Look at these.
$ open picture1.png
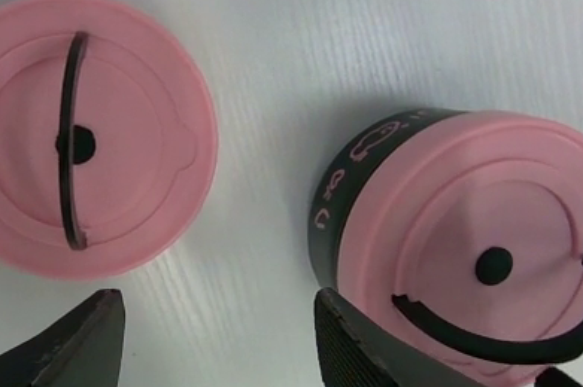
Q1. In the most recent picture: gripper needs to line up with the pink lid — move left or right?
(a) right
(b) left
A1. b

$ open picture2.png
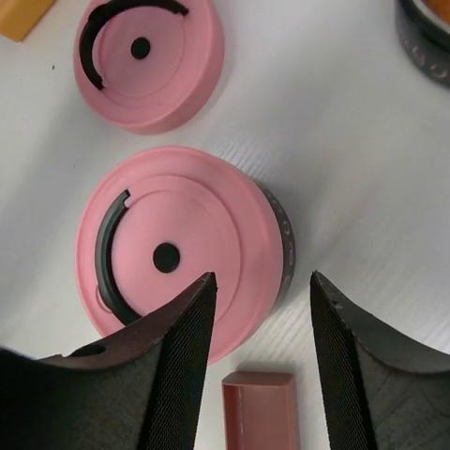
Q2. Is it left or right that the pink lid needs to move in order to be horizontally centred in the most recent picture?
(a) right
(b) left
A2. a

